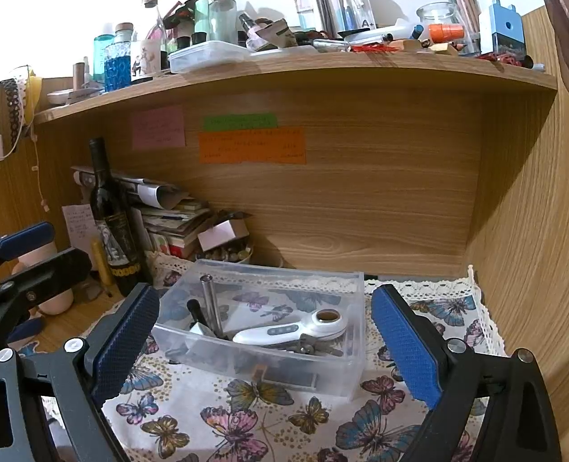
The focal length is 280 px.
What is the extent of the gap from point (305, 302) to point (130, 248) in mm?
311

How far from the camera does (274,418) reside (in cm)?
25.2

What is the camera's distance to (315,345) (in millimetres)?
349

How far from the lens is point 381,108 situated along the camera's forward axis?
398mm

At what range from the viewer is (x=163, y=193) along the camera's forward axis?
1.674ft

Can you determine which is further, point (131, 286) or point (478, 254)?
point (131, 286)

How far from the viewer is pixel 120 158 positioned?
0.562 metres

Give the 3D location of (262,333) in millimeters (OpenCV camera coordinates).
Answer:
(-27, 137, 352)

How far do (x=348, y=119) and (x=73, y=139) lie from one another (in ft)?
1.792

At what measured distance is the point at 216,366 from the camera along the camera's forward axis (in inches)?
11.56

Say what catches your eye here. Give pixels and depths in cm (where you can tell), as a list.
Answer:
- clear bin (267,320)
- shelf (294,73): 23.6 cm

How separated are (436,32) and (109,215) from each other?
20.10 inches

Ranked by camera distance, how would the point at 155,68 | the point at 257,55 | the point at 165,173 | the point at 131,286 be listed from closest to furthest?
the point at 257,55 → the point at 155,68 → the point at 131,286 → the point at 165,173

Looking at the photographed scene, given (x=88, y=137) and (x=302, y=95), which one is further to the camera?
(x=88, y=137)

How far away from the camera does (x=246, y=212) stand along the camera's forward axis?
1.760ft

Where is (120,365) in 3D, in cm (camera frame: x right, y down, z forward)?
(-5.1, 4.4, 7.0)

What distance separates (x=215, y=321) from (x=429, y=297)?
33.6cm

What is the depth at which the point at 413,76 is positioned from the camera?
241 mm
